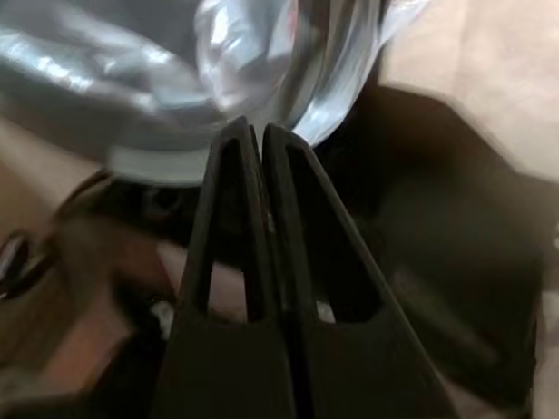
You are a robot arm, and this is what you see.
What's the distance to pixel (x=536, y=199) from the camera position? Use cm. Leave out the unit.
59.3
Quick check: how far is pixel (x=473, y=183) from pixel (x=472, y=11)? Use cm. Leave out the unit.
20.0
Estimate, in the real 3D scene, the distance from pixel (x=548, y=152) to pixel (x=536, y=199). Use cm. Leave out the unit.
6.3
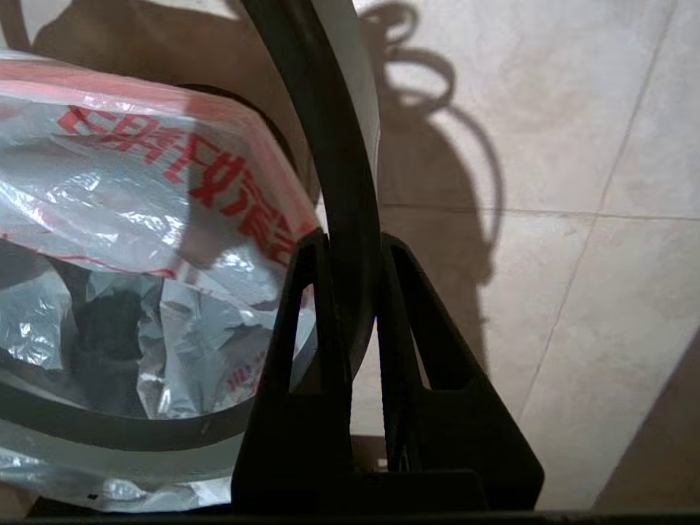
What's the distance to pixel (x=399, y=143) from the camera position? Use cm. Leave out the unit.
46.1
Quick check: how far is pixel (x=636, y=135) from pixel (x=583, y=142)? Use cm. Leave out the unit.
4.9
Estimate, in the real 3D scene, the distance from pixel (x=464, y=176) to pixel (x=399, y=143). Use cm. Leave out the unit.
7.6
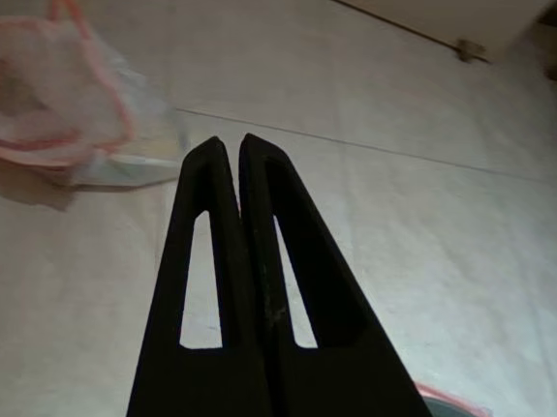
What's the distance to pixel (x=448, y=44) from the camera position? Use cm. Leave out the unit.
136.3
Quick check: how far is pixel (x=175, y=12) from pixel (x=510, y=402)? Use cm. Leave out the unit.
83.1
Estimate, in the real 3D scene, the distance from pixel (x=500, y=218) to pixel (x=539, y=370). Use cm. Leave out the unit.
26.5
